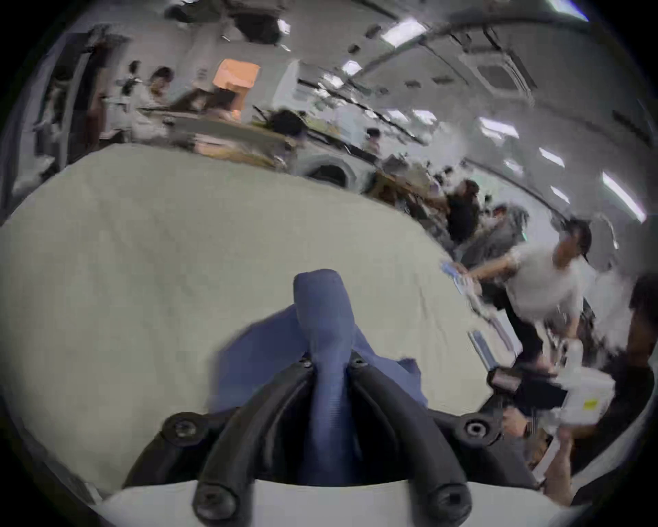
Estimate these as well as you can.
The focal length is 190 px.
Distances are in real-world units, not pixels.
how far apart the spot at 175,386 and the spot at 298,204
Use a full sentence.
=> The straight-line distance between the spot at 175,386 and the spot at 298,204 is 597 mm.
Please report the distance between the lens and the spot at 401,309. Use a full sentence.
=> The camera is separated from the spot at 401,309 by 399 mm.
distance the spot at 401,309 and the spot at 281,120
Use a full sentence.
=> Measured in 3D, the distance from the spot at 401,309 to the spot at 281,120 is 1202 mm.
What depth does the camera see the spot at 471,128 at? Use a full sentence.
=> The image puts the spot at 471,128 at a depth of 4513 mm.
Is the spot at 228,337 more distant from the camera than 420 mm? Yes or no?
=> No.
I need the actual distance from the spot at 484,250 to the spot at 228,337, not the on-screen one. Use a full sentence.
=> Taking depth into account, the spot at 484,250 and the spot at 228,337 are 1577 mm apart.
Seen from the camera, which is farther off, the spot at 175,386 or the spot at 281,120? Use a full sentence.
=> From the camera's viewpoint, the farther of the spot at 175,386 and the spot at 281,120 is the spot at 281,120.
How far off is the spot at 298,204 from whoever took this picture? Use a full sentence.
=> The camera sees the spot at 298,204 at a depth of 631 mm.
